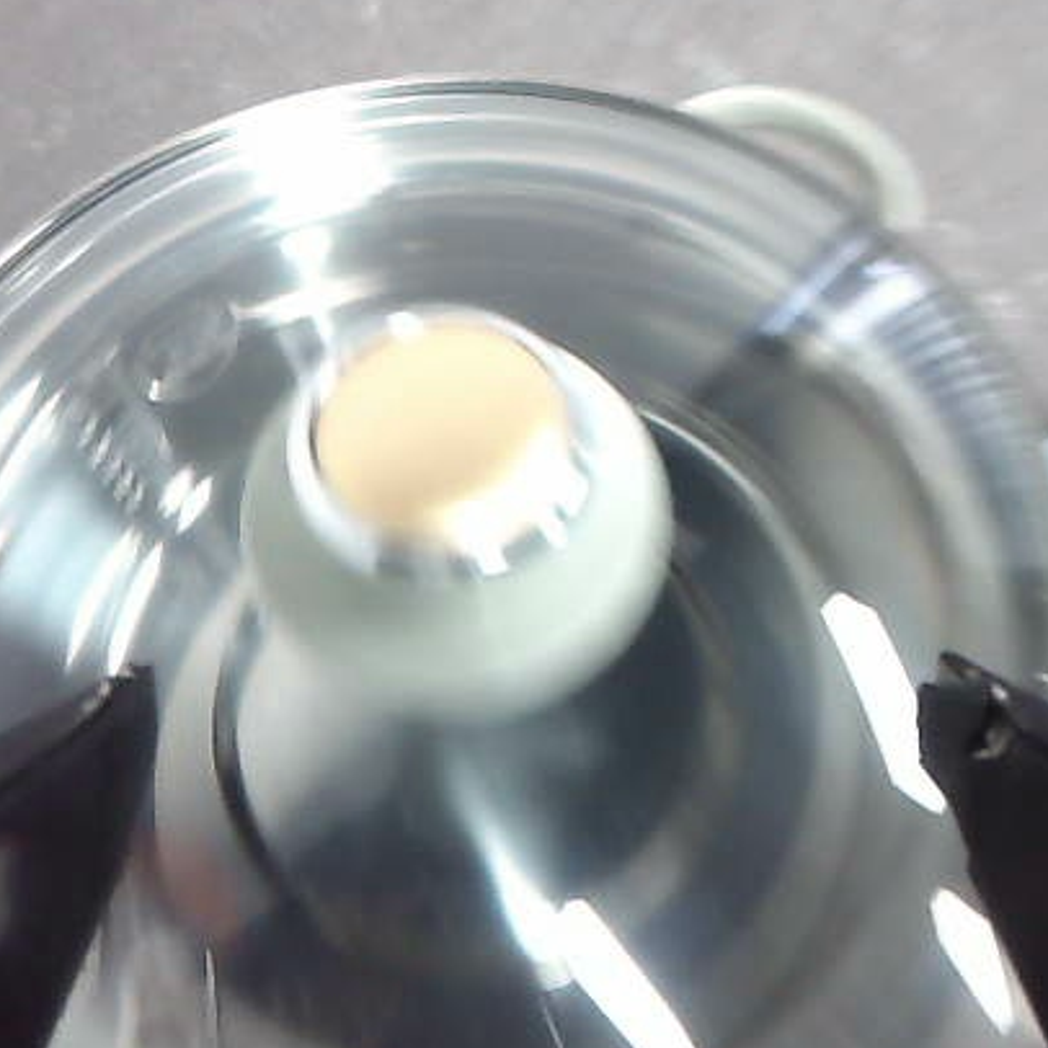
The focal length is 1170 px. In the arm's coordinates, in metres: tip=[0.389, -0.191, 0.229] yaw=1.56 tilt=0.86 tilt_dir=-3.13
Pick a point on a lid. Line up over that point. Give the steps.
Lid: pixel (375, 354)
Going straight down, the gripper lands at: (570, 940)
Gap right in the image ≈ -0.028 m
Gap up in the image ≈ 0.063 m
Image right, in the arm's axes = (cos(yaw), sin(yaw)) = (cos(1.56), sin(1.56)) = (0.011, 1.000)
Image up, in the arm's axes = (-sin(yaw), cos(yaw)) = (-1.000, 0.011)
Move = gap right · image right + gap up · image up = -0.028 · (0.011, 1.000) + 0.063 · (-1.000, 0.011) = (-0.063, -0.027) m
Goal = tip + move = (0.389, -0.191) + (-0.063, -0.027) = (0.326, -0.218) m
Length of the move = √((-0.063)² + (-0.027)²) = 0.069 m
Lined up to begin with (within 0.02 m)? 0.069 ≥ 0.02, so no
